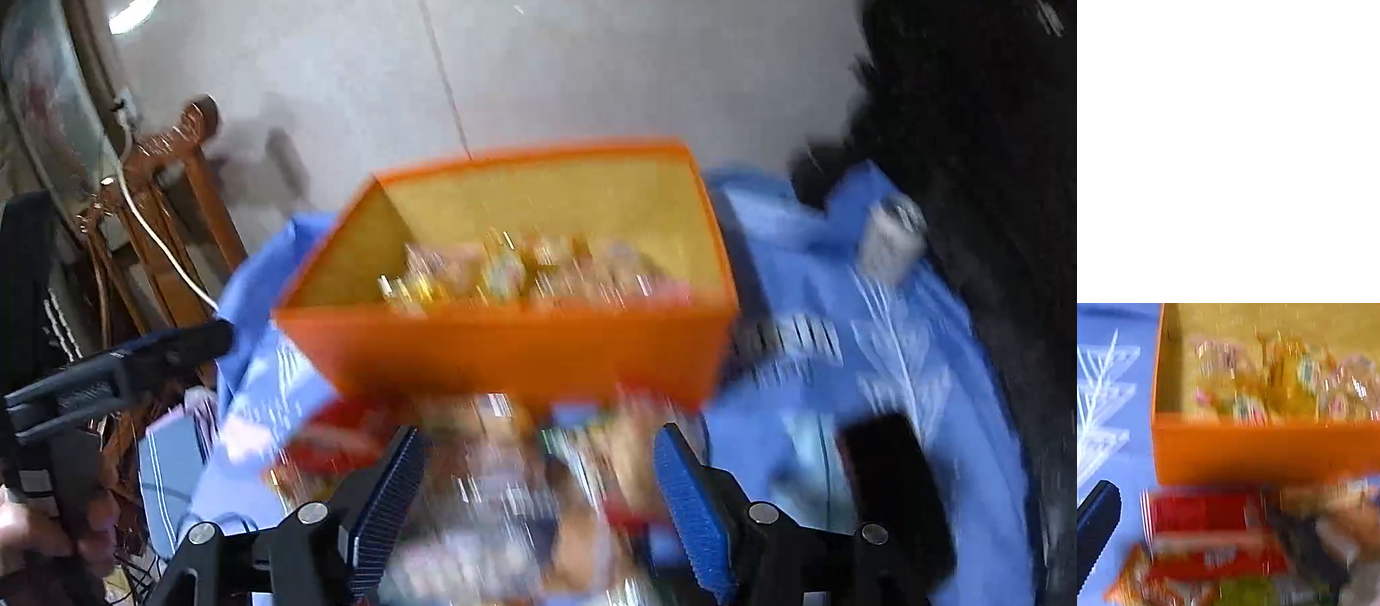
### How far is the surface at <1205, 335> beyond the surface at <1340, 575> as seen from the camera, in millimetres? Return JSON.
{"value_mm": 149}

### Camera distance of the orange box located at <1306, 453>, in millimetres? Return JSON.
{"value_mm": 253}

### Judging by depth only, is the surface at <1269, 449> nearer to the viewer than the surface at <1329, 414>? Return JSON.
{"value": true}

